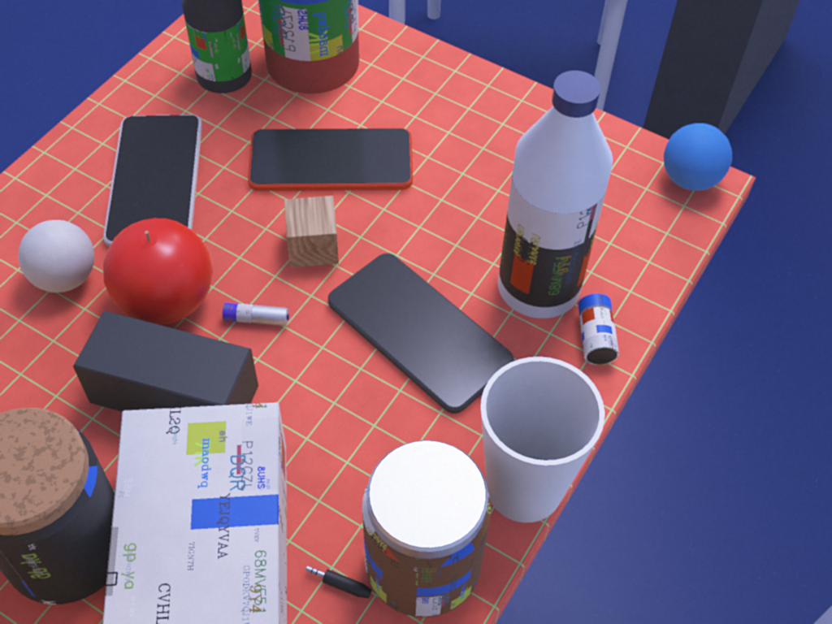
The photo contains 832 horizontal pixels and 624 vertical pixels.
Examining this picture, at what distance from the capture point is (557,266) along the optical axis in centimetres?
79.8

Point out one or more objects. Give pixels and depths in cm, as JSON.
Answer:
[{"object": "battery", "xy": [598, 329], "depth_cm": 81.7}]

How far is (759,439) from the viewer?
5.909ft

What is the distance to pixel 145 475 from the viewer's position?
698mm

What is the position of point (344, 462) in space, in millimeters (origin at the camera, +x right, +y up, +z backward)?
(-51, -109, -778)

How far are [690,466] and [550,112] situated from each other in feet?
3.868

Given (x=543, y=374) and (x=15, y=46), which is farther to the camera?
(x=15, y=46)

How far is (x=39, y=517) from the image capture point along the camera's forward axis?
617 mm

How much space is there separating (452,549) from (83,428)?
31.5 cm

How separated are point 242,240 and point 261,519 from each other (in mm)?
287

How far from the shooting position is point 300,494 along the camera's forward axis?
763mm

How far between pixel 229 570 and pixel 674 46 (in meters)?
1.585

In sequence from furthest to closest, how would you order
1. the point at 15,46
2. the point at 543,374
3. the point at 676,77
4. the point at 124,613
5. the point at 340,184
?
the point at 15,46
the point at 676,77
the point at 340,184
the point at 543,374
the point at 124,613

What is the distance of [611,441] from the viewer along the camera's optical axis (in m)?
1.793

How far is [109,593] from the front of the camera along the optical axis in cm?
65.3

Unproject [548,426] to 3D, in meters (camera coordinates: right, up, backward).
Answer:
(0.092, -0.079, -0.747)

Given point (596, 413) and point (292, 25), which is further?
point (292, 25)

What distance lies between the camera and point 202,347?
2.519ft
